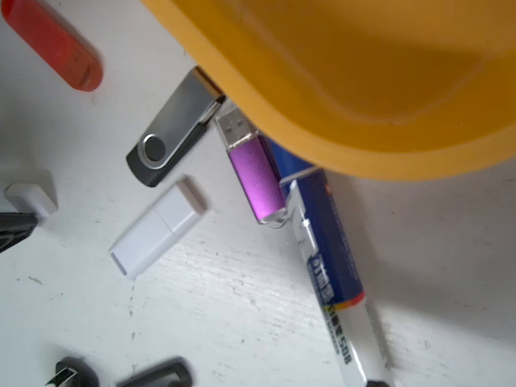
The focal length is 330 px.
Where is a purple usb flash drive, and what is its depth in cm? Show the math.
Position in the image: (243, 141)
Edges: (230, 110), (276, 221)
Apparent size = √((276 - 230)² + (221 - 110)²) = 120 px
True size ≈ 5.0 cm
Distance = focal length · true size / apparent size = 330 · 5.0 / 120 = 13.8 cm
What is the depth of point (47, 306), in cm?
19.6
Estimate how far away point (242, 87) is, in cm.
7.7
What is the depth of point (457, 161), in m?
0.068
